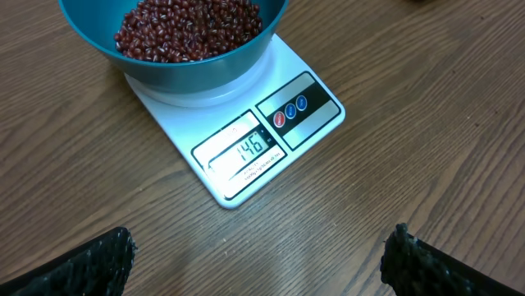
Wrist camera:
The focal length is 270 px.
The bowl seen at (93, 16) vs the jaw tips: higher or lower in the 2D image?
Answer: higher
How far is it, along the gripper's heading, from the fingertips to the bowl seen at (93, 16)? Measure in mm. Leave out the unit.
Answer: 161
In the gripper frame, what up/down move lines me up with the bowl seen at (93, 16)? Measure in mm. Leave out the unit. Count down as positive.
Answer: -75
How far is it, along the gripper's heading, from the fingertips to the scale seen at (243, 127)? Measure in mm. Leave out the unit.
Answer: 156
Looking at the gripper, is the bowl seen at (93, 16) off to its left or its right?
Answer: left
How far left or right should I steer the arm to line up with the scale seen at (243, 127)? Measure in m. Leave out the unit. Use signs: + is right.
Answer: -0.018
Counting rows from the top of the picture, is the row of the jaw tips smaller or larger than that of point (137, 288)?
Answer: smaller
